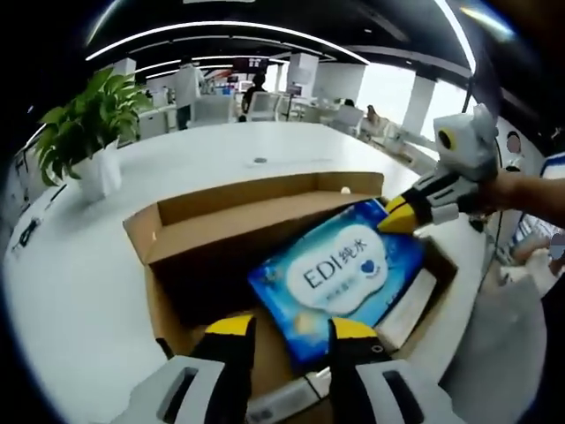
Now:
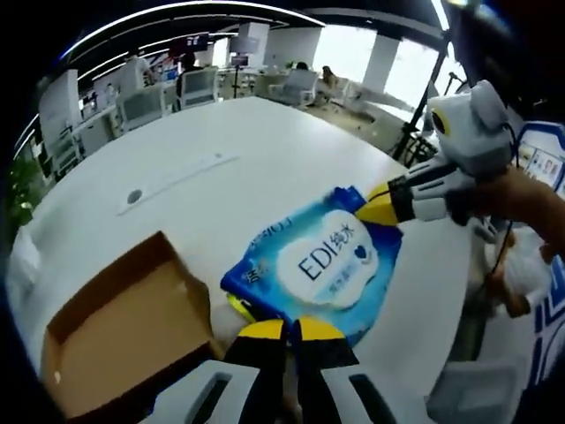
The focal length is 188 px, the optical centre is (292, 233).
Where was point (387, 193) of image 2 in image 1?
moved
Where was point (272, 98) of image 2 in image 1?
hidden
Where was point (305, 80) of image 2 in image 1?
[352, 117]
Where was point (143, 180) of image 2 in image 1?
[263, 154]
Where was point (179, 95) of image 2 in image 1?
[245, 112]
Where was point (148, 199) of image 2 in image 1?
[275, 164]
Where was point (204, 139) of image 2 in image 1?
[301, 143]
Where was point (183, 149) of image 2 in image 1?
[288, 145]
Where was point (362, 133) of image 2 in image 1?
hidden
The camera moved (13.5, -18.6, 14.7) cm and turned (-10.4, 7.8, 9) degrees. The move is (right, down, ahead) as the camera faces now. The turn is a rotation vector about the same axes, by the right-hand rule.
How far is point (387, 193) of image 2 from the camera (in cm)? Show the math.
Same point in image 1: it moved, so can't triangulate
Depth by eye ~ 16.8 cm
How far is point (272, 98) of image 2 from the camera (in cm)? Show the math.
Same point in image 1: hidden, so can't triangulate
Depth by eye ~ 223.5 cm
